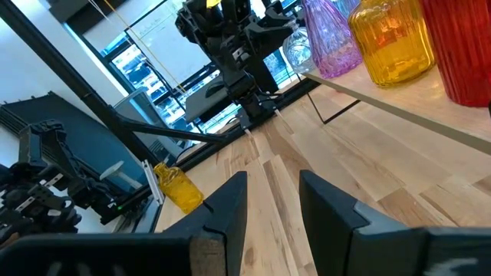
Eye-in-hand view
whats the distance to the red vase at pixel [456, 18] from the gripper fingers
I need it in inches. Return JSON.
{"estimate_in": 6}
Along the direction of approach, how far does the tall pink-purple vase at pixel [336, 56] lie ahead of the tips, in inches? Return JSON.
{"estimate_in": 10}
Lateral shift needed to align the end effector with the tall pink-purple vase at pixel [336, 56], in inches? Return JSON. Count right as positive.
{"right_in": 4}
